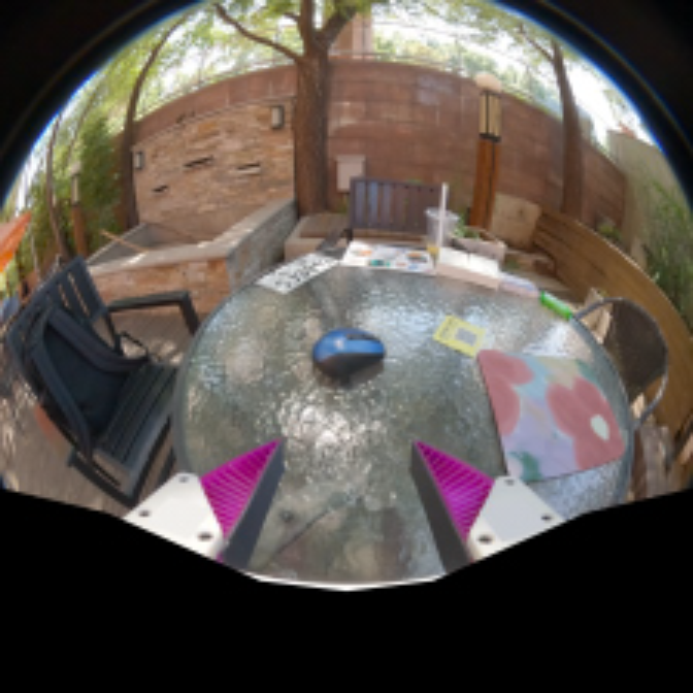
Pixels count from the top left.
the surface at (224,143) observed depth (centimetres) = 234
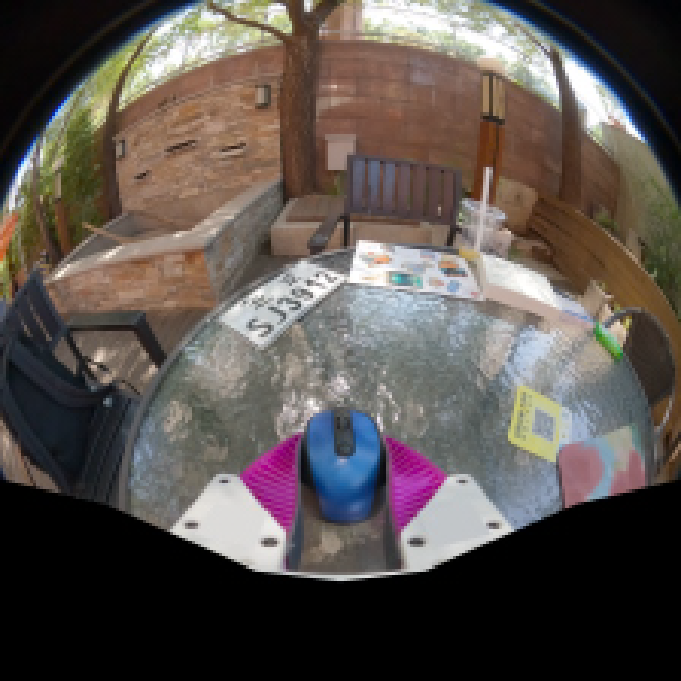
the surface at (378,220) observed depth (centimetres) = 207
